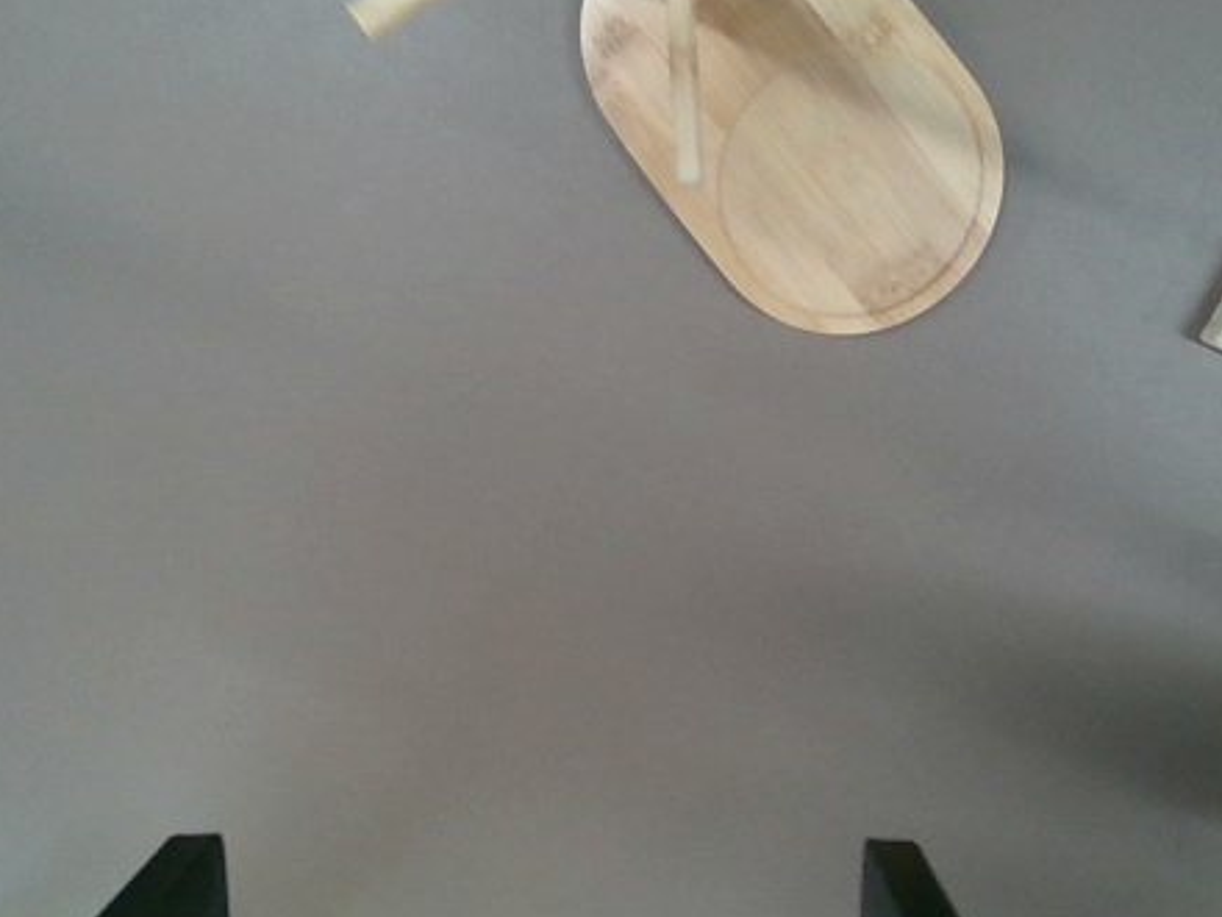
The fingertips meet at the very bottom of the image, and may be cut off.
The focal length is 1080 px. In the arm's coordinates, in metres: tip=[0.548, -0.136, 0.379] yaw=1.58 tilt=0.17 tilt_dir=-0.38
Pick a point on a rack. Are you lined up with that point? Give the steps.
Rack: at (826, 148)
Spot straight below the gripper: (641, 425)
Gap right in the picture ~ 0.086 m
Gap up in the picture ~ 0.129 m
Picture right, in the arm's axes = (cos(yaw), sin(yaw)) = (cos(1.58), sin(1.58)) = (-0.009, 1.000)
Picture up, in the arm's axes = (-sin(yaw), cos(yaw)) = (-1.000, -0.009)
Move = gap right * picture right + gap up * picture up = 0.086 * (-0.009, 1.000) + 0.129 * (-1.000, -0.009) = (-0.130, 0.085) m
New position = tip + move = (0.548, -0.136) + (-0.130, 0.085) = (0.418, -0.051) m
Length of the move = sqrt((-0.130)**2 + 0.085**2) = 0.155 m
Lined up (within 0.02 m)? 0.155 >= 0.02, so no
